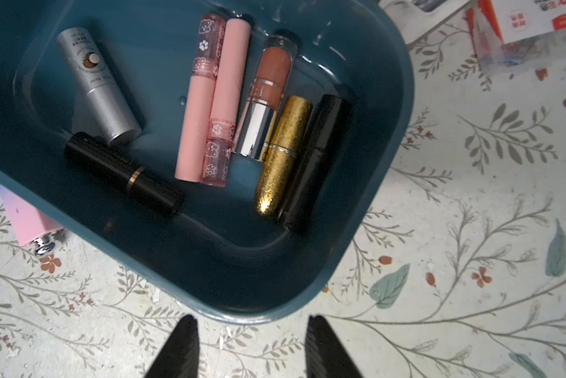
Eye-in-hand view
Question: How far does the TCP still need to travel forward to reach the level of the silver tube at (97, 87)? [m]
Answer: 0.135 m.

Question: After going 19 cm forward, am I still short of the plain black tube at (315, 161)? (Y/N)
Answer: N.

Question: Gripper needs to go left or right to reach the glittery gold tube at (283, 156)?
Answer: Right.

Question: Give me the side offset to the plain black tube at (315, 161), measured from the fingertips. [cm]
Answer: Right by 3.5 cm.

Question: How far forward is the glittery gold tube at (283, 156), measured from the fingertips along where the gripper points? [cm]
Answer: 11.7 cm.

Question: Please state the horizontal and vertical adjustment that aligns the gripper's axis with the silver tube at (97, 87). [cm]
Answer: Left by 10.3 cm, then up by 3.3 cm.

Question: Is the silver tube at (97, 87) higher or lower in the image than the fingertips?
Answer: Higher.

